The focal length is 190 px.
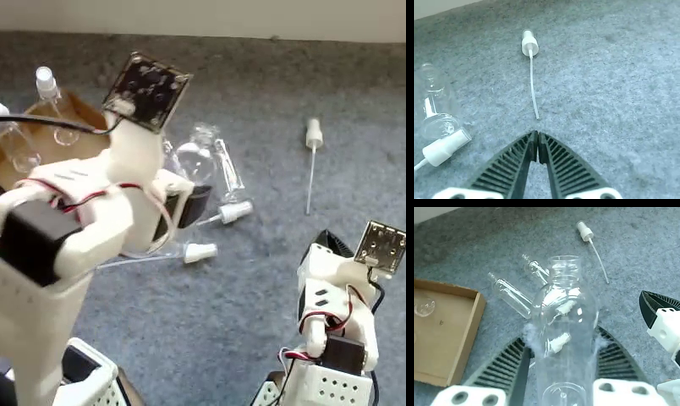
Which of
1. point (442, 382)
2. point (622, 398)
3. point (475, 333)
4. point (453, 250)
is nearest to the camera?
point (622, 398)

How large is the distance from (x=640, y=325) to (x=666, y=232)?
217 millimetres

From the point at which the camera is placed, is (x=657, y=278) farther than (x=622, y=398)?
Yes

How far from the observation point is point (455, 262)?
0.39m

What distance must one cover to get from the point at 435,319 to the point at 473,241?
176mm

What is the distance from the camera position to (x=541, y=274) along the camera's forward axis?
0.37m

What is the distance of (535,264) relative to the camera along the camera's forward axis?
38.1cm

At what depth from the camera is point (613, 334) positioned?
1.096 ft

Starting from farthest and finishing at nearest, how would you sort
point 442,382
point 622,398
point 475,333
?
point 475,333 > point 442,382 > point 622,398

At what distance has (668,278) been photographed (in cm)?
36.5

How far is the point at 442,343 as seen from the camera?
0.34 metres

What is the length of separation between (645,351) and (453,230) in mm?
453

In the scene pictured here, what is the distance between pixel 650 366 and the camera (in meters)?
0.32

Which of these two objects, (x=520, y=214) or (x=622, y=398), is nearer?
(x=622, y=398)

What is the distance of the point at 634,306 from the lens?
34.9 cm

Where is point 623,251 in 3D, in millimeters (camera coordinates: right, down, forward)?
(157, -111, 386)

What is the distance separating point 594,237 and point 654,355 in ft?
0.84

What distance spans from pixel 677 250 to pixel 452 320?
0.46m

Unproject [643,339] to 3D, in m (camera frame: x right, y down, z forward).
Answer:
(0.170, 0.060, 0.331)

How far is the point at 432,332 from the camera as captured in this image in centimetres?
34.2

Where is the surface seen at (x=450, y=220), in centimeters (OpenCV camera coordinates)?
(-21.3, -18.9, 41.6)

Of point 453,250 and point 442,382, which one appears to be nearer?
point 442,382

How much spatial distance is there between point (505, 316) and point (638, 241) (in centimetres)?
31.4
